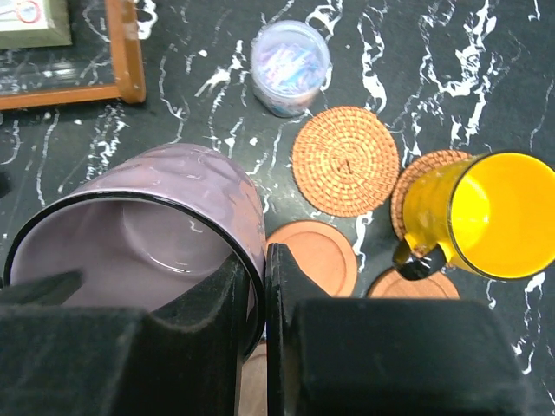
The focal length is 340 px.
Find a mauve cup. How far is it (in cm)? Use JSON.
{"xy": [154, 224], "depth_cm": 17.2}
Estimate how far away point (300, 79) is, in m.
0.26
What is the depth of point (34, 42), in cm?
27.7
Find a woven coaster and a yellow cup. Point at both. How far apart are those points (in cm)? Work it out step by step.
Woven coaster: pixel (345, 158), depth ≈ 30.5 cm
Yellow cup: pixel (479, 212), depth ≈ 30.4 cm
Difference across the image ≈ 13.0 cm
Depth difference = 30.5 − 30.4 = 0.1 cm
Distance = √(difference across the image² + depth difference²) = √(13.0² + 0.1²) = 13.0 cm
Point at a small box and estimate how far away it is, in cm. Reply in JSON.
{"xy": [31, 23], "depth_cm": 25.3}
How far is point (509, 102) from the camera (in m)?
0.32
